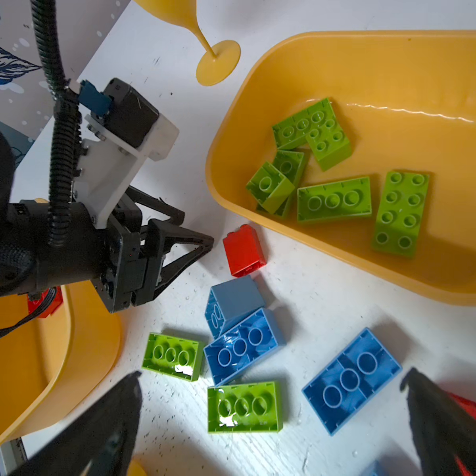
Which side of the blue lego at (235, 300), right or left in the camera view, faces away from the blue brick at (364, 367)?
Left.
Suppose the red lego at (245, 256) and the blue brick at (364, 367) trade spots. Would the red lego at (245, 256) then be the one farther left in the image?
No.
